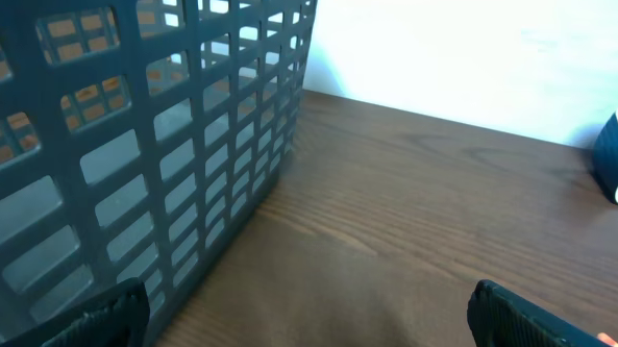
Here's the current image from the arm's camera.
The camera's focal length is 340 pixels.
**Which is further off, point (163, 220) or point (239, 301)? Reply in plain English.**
Point (239, 301) lies farther out.

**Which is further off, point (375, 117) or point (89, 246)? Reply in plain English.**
Point (375, 117) lies farther out.

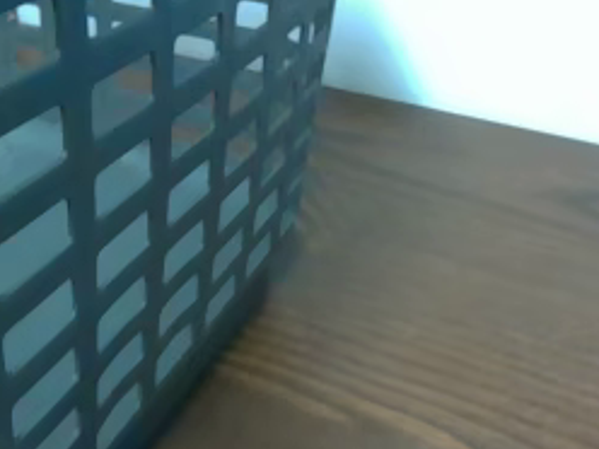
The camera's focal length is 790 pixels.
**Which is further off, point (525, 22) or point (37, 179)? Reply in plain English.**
Point (525, 22) lies farther out.

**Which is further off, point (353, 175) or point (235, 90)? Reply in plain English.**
Point (353, 175) lies farther out.

